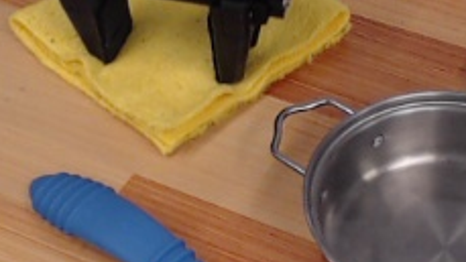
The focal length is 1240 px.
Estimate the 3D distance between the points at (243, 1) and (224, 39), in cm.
2.3
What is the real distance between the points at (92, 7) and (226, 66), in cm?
5.8
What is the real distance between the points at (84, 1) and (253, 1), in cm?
6.8
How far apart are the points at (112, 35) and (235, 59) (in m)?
0.061
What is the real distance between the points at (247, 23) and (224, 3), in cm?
1.2
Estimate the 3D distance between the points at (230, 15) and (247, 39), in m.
0.015
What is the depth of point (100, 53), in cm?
51.3
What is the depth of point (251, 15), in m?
0.471
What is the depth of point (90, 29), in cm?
50.0
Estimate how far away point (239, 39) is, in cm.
47.8
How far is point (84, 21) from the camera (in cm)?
49.6
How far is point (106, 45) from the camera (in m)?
0.514
